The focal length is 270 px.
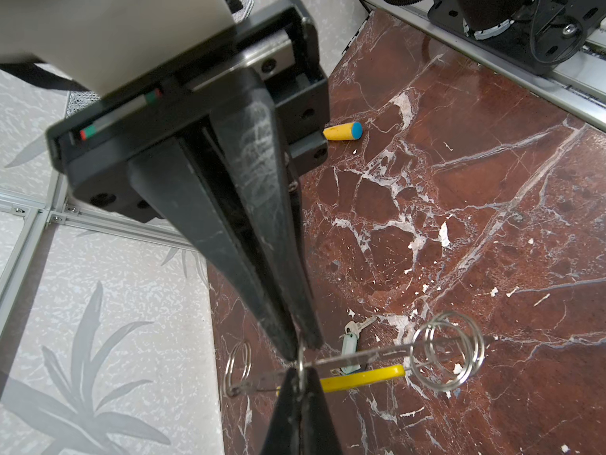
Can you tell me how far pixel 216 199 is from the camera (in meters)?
0.090

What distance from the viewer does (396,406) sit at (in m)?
0.305

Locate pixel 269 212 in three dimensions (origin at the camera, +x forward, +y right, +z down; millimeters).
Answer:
(86, -11, -4)

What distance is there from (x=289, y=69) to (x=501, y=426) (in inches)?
12.51

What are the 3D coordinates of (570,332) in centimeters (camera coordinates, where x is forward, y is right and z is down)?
(21.8, 22.1, 8.1)

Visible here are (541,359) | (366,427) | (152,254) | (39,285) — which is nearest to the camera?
(541,359)

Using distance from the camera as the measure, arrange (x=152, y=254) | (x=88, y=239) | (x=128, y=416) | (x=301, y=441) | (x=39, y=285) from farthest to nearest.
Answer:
1. (x=152, y=254)
2. (x=88, y=239)
3. (x=39, y=285)
4. (x=128, y=416)
5. (x=301, y=441)

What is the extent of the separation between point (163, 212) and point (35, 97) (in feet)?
2.110

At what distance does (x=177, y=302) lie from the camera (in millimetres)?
706

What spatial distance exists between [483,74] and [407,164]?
12.6cm

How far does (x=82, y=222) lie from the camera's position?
2.157ft

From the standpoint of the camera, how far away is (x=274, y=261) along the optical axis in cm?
8.7

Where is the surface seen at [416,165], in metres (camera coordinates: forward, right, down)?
(0.357, 0.152, -0.078)

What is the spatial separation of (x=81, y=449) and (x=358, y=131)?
672 millimetres

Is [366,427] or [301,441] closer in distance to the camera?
[301,441]

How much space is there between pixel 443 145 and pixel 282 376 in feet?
1.333

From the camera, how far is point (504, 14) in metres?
0.293

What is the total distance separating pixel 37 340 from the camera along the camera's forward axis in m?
0.491

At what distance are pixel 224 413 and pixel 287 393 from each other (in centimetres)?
59.1

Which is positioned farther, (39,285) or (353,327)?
(39,285)

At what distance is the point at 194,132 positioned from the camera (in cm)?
9.1

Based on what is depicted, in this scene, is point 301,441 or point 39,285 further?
point 39,285

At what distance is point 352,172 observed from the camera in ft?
1.448
